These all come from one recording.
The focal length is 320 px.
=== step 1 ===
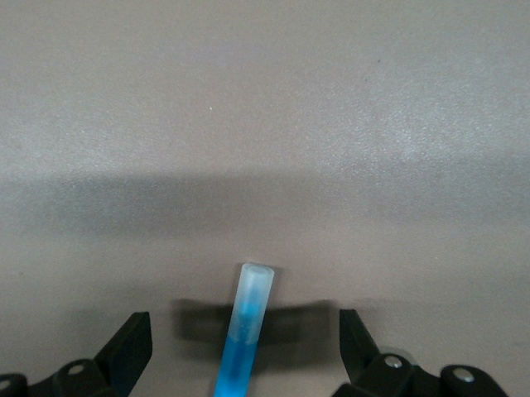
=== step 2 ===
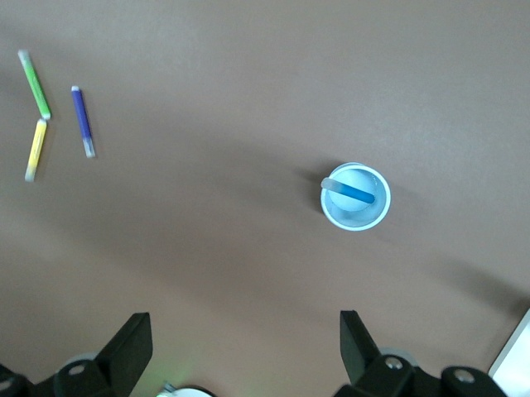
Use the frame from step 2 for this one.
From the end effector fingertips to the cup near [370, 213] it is 34.4 cm.
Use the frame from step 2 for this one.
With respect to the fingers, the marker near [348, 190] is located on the right.
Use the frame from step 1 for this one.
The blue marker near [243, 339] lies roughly 1.6 cm from the fingertips.
